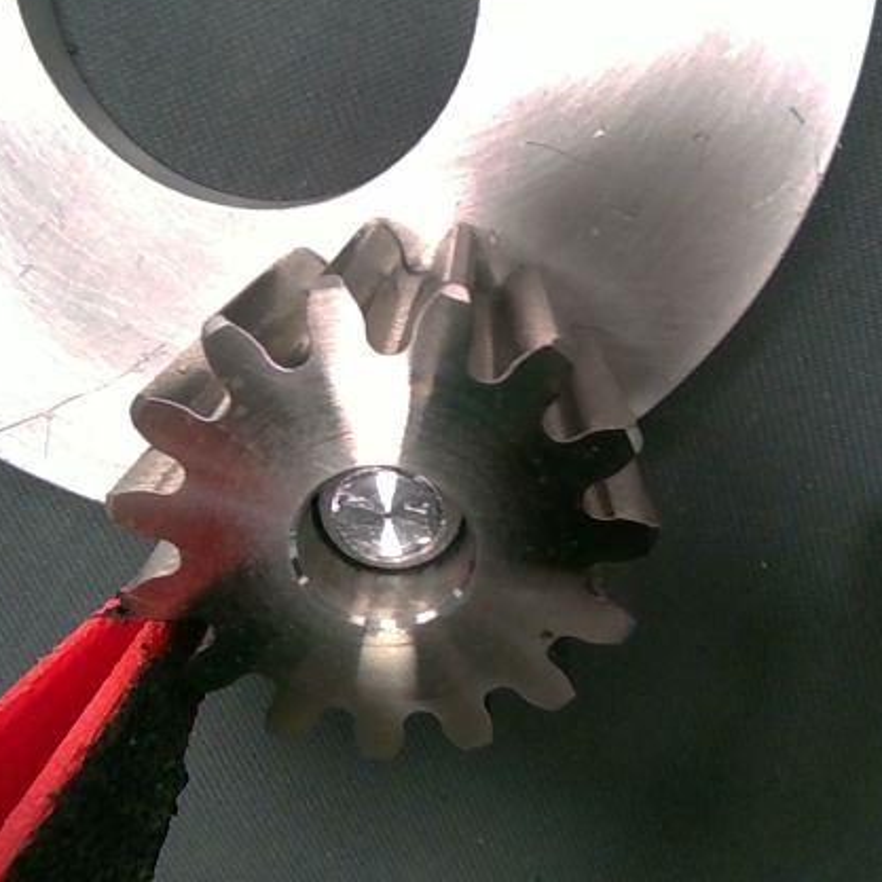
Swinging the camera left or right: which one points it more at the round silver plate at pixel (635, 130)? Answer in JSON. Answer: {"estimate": "right"}
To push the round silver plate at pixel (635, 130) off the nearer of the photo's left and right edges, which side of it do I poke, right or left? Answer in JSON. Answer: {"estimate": "left"}
